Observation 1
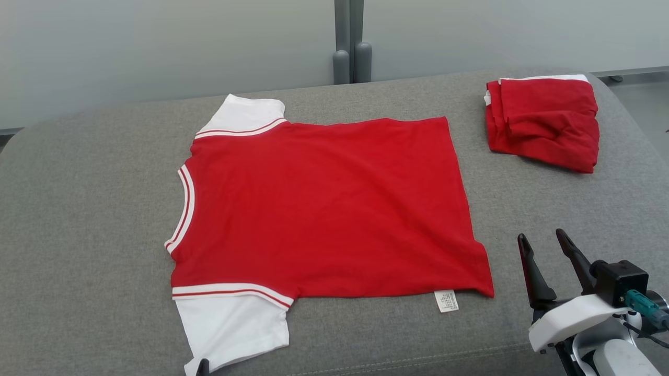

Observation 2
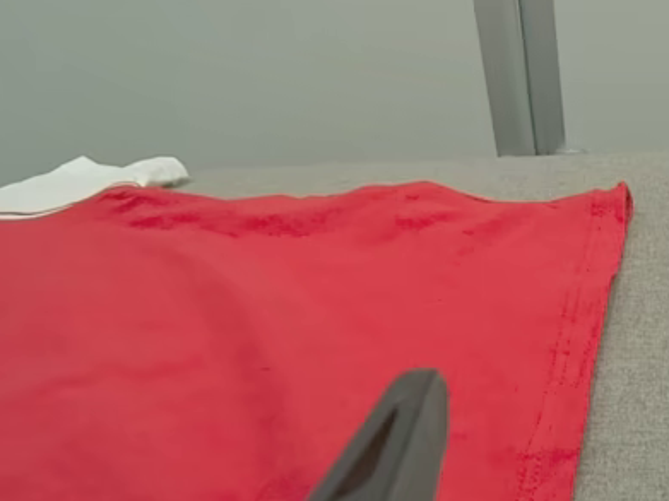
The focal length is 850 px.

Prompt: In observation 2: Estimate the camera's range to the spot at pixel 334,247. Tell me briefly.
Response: About 15.8 in from the camera.

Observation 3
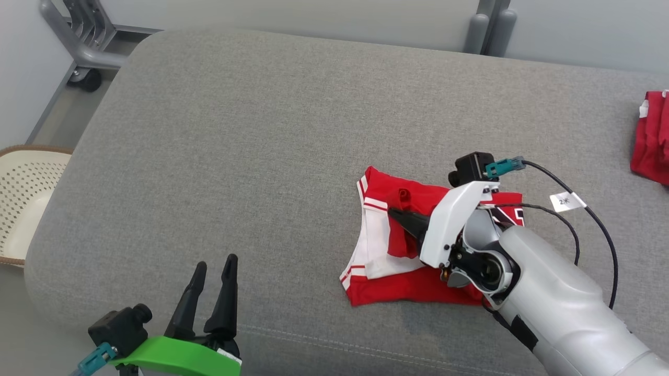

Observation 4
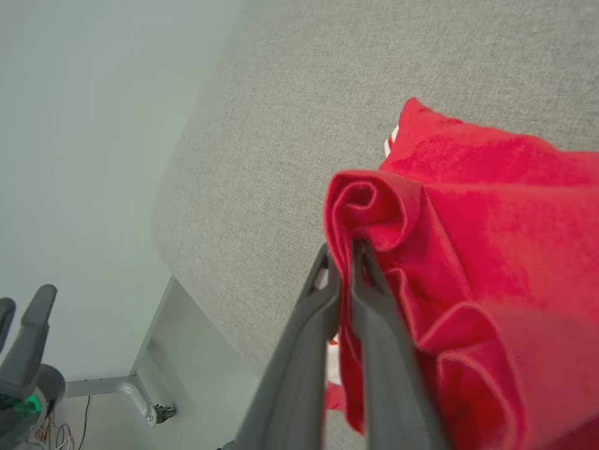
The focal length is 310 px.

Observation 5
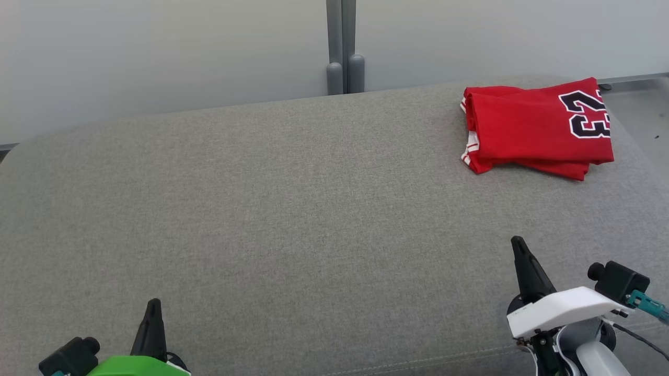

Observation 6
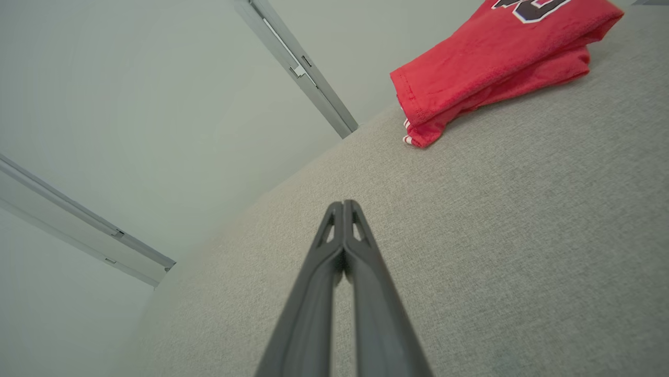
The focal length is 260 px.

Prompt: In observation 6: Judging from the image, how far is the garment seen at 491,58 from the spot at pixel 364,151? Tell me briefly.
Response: 7.6 in or so.

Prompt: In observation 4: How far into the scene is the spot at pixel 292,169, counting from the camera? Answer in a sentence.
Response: Its depth is about 10.2 in.

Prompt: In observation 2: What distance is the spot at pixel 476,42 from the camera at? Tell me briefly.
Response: Roughly 30.2 in from the viewpoint.

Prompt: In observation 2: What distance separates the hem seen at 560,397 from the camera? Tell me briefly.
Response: Depth: 10.6 in.

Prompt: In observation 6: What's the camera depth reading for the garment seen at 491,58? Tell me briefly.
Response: Estimated at 10.1 in.

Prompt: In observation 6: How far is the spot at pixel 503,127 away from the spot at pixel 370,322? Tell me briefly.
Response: Somewhere around 10.2 in.

